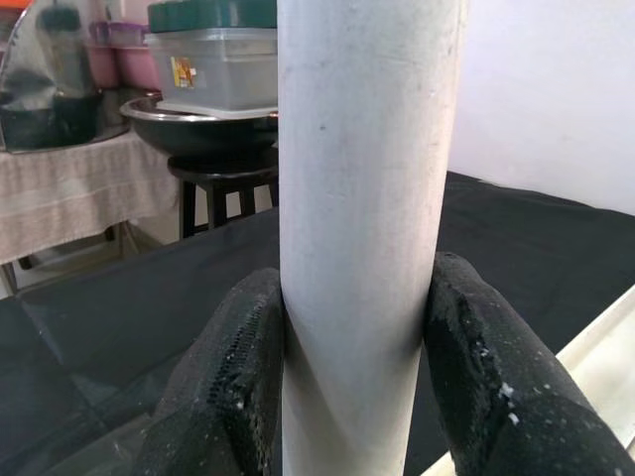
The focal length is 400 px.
Q1. What depth does the camera see the spot at (25, 176) at? Answer in inches.
A1. Approximately 30.1 inches.

Q2. How far away does the spot at (336, 38) sit from the point where this was shot? Answer in inches.
A2. Approximately 2.4 inches.

Q3. Determine the distance from the spot at (105, 74) to the spot at (336, 38). Answer in inches.
A3. Approximately 38.1 inches.

Q4. Tell me how far into the scene the spot at (334, 87) sits, measured from the camera. Answer in inches.
A4. Approximately 2.5 inches.

Q5. What is the distance between the camera and the spot at (536, 275)? Answer in inches.
A5. Approximately 16.5 inches.

Q6. What's the camera's distance to the spot at (105, 74)? Answer in inches.
A6. Approximately 33.7 inches.

Q7. Is the camera closer to the spot at (311, 438) than to the spot at (135, 67)?
A7. Yes.

Q8. What distance is there between the spot at (334, 87) and the spot at (311, 438)? Answer in inches.
A8. Approximately 3.0 inches.

